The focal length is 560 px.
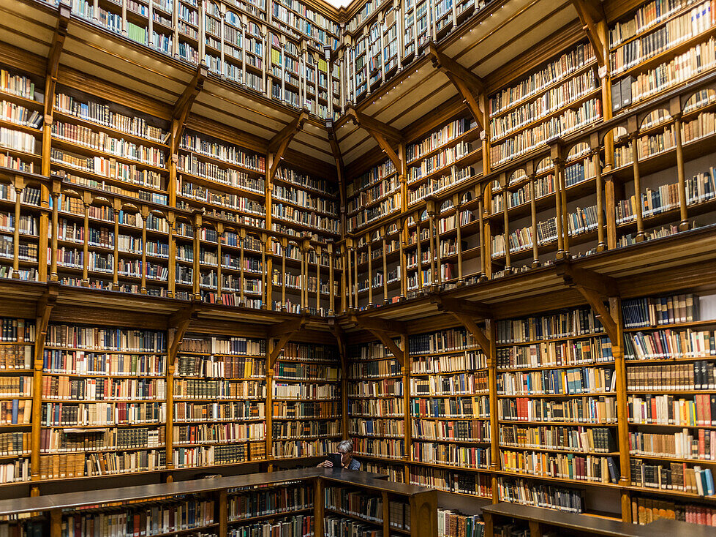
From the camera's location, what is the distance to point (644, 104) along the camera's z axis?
162 inches

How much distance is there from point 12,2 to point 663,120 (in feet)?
20.4

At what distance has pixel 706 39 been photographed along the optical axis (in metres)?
4.74

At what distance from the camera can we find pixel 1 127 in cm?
587

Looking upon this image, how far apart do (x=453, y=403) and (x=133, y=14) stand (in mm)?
5962

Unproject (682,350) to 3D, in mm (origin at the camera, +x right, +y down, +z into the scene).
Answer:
(2643, 664, 4561)

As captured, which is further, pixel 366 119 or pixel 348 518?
pixel 366 119

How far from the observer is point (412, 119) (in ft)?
25.3

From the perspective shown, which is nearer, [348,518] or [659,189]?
[659,189]

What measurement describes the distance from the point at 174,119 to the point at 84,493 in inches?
180

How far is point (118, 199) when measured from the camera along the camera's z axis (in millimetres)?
5509

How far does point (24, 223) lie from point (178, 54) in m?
2.65

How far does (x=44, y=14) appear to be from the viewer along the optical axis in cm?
562

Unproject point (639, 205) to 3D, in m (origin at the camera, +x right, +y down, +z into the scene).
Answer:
(2.14, -0.47, 4.25)

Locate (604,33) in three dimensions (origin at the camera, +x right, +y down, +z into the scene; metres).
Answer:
(2.39, -2.28, 5.43)

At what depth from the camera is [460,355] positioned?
6.54 meters

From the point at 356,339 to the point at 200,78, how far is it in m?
4.07

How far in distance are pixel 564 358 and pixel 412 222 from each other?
276 cm

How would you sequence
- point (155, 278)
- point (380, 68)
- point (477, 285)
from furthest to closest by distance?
point (380, 68)
point (155, 278)
point (477, 285)

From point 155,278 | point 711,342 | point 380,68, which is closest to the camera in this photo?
point 711,342

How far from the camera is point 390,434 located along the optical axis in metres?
7.25

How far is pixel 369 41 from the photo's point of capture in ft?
27.1

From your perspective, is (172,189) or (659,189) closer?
(659,189)
